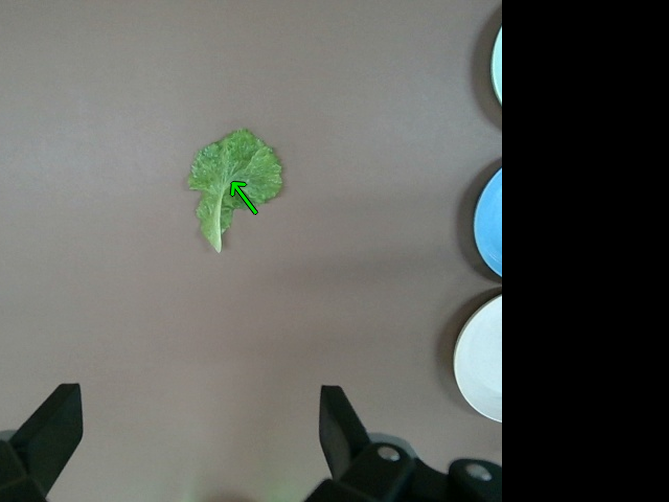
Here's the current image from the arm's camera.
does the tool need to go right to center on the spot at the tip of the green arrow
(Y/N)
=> Y
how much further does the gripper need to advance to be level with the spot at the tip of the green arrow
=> 41.8 cm
